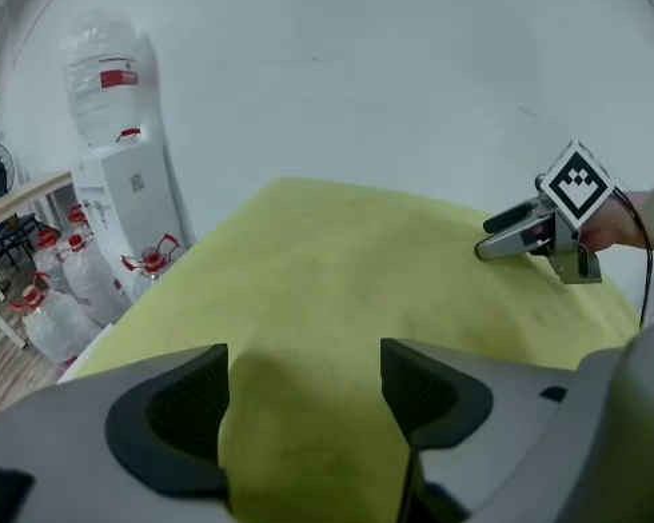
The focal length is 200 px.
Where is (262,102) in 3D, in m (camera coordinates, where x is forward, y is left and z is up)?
(0.481, 0.185, 0.481)

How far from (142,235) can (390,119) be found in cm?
92.2

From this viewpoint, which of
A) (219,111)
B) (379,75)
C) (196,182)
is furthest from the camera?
(196,182)

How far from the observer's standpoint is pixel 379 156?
553 mm

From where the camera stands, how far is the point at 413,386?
0.092 m

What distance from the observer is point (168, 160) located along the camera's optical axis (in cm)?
59.9

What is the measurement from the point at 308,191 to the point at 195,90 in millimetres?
597

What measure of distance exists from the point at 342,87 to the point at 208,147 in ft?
1.595

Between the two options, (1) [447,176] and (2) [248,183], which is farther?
(2) [248,183]

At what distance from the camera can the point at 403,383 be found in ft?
0.330

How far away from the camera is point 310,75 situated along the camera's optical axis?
0.431 metres

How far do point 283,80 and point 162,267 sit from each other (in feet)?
2.291

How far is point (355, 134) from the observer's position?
0.522 meters

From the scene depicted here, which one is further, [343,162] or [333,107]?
[343,162]

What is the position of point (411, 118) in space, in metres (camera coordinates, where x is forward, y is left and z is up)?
(0.474, -0.248, 0.397)

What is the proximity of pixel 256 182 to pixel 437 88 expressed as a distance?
631mm

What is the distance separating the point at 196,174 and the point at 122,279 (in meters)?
0.600

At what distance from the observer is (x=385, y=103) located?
1.512 ft

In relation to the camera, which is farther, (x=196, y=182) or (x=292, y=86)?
(x=196, y=182)

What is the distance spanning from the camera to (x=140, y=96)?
405 millimetres

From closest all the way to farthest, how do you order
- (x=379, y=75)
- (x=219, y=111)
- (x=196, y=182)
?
(x=379, y=75)
(x=219, y=111)
(x=196, y=182)

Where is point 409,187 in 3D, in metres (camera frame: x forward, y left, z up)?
(0.595, -0.262, 0.230)

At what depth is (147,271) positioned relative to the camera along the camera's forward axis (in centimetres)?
51.1
